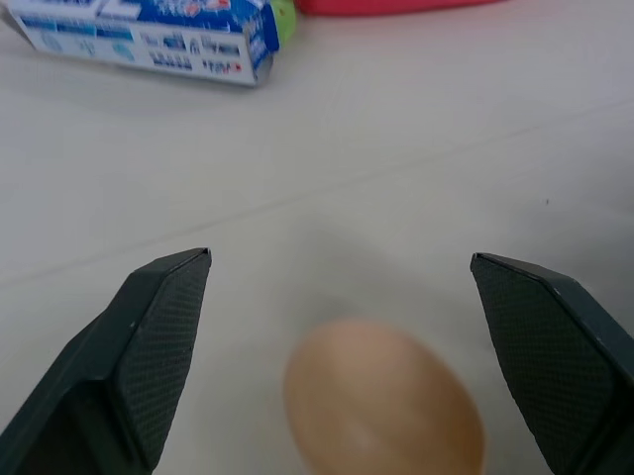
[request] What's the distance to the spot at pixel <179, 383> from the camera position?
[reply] 7.9 cm
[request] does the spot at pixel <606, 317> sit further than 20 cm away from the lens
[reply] No
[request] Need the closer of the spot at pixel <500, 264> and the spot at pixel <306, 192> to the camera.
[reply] The spot at pixel <500, 264>
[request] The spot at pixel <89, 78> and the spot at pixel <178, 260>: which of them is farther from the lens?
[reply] The spot at pixel <89, 78>
